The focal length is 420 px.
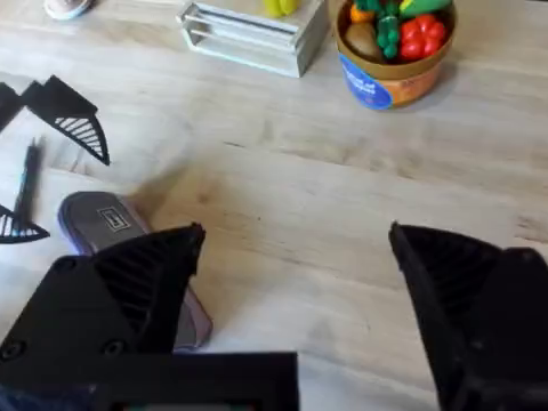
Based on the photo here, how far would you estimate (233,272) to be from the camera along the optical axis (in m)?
0.494

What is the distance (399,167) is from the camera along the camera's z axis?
1.667 feet

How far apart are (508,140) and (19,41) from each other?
2.528 feet

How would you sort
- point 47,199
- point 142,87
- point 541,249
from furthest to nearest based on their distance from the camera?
1. point 142,87
2. point 47,199
3. point 541,249

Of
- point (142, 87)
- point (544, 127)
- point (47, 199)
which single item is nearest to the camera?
point (544, 127)

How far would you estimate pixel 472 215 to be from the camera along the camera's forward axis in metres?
0.469

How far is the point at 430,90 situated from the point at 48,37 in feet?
2.036

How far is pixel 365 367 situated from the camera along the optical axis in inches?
16.89

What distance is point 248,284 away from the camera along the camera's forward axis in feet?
1.590

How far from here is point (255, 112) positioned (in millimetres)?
578

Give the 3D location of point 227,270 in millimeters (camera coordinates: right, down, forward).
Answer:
(-54, 76, 496)

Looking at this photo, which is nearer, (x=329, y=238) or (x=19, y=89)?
(x=329, y=238)

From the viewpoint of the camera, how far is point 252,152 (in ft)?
1.812

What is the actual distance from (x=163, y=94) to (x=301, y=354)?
0.412 metres

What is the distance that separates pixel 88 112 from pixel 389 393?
42.2 centimetres

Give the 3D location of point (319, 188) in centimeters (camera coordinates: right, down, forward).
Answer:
(5.6, -2.1, 51.6)

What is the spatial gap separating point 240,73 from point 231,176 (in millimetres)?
168

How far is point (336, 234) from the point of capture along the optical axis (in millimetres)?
489

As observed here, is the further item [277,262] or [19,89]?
[19,89]

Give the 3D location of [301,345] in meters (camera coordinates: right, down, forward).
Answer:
(0.030, 0.150, 0.449)

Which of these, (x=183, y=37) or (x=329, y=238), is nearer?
(x=329, y=238)

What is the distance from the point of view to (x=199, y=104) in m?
0.600

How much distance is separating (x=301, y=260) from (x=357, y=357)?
0.395 ft
